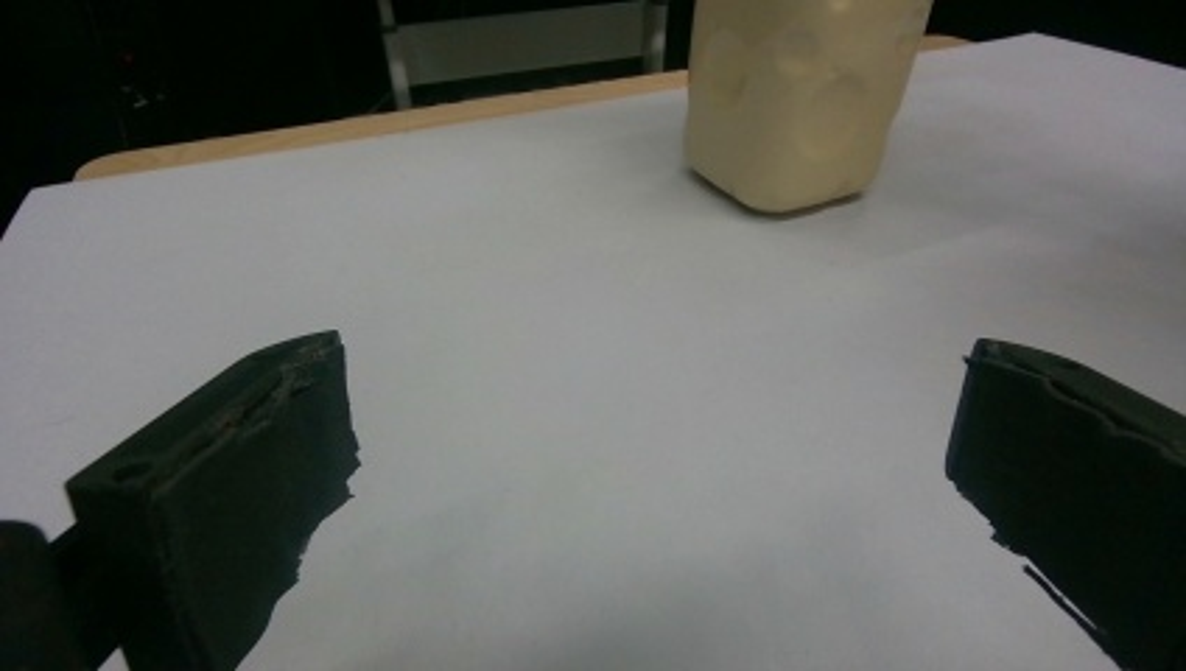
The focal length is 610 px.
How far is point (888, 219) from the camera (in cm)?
30.0
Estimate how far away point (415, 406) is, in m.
0.202
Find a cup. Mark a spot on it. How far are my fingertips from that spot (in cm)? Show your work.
Where the fingertips would meet: pixel (644, 376), depth ≈ 11.4 cm
Cup: pixel (798, 96), depth ≈ 25.5 cm
Forward = object depth - fingertip depth = 25.5 - 11.4 = 14.1 cm
Right of the fingertips ≈ 7.7 cm
Down from the fingertips ≈ -10.9 cm
Straight-line distance = sqrt(forward^2 + right^2 + down^2) = sqrt(14.1^2 + 7.7^2 + (-10.9)^2) = 19.4 cm
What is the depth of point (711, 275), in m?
0.262
